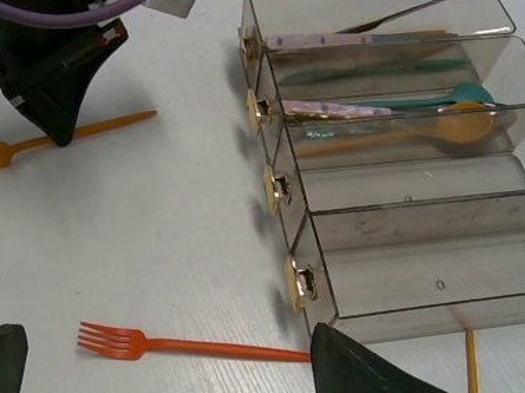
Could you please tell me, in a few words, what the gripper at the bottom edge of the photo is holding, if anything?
It doesn't appear to hold anything.

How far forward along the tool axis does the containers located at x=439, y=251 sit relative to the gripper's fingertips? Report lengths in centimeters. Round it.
21

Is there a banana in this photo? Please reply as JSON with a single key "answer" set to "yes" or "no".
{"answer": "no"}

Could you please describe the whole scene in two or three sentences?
A clear organizer with several compartments and gold-coloured knobs sits on a pale surface, with colourful utensils in some of its compartments. A red-orange fork and another orange utensil lie on the surface outside it. Black robotic parts are visible at the upper left and along the bottom edge.

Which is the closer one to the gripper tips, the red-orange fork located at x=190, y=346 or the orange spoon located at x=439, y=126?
red-orange fork

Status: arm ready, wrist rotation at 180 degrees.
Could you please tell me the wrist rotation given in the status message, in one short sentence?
The wrist rotation is 180 degrees.

